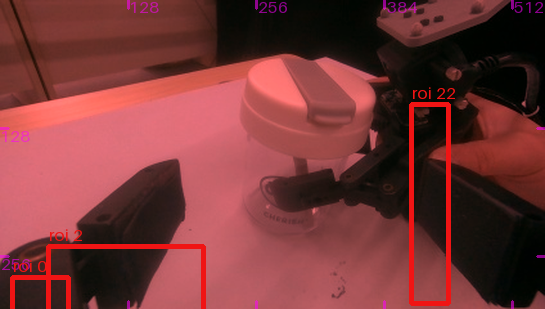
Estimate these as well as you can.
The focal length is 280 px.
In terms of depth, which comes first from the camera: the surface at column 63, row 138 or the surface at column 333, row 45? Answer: The nearer one is the surface at column 63, row 138.
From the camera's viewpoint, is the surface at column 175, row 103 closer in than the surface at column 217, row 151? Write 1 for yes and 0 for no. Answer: 0
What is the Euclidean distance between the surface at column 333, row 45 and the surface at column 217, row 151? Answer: The distance is about 73.9 cm.
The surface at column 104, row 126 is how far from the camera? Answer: The depth is 29.9 cm.
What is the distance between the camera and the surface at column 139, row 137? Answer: Approximately 29.3 cm.
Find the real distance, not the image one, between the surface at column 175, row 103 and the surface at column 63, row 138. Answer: The distance is about 12.7 cm.
